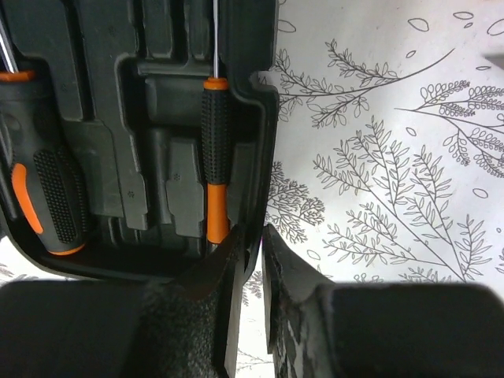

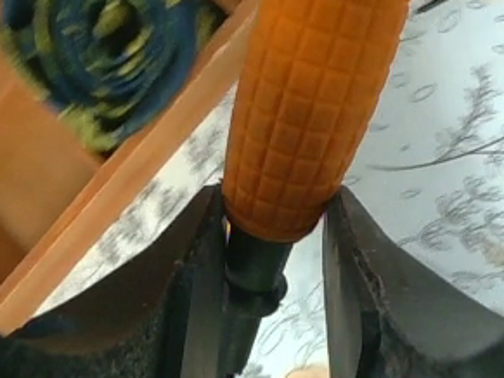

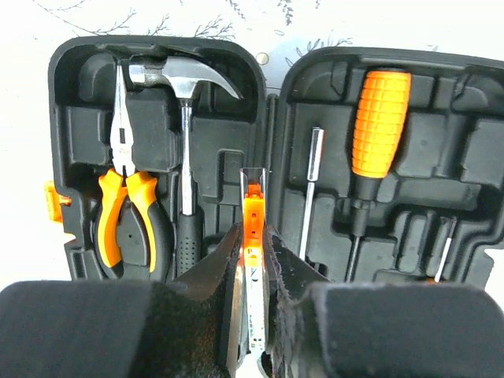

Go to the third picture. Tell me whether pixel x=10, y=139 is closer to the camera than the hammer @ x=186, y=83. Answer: no
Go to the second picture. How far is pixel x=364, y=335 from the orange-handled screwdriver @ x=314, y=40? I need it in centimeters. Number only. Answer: 5.3
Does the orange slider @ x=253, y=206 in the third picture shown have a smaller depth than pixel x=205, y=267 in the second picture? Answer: no
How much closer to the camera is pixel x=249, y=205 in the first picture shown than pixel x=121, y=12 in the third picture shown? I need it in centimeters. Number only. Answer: 7.0
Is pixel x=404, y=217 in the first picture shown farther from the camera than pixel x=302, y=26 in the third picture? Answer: no
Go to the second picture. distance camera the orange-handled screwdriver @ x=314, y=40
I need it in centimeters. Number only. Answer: 11.1
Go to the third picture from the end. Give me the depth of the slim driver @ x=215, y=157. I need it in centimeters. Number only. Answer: 13.2
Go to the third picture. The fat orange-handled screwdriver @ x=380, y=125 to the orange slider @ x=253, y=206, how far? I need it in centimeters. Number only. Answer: 9.4
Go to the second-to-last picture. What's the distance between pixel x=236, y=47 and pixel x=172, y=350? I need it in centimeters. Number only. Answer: 19.9
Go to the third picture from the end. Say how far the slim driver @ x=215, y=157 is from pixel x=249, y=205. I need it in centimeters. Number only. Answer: 2.6
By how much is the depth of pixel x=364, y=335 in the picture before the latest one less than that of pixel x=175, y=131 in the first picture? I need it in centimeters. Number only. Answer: 5.9
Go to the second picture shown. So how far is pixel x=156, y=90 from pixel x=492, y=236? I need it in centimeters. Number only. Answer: 15.0
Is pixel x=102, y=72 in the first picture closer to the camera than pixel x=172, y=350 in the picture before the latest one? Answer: no
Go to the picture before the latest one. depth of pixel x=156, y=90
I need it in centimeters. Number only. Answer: 26.1
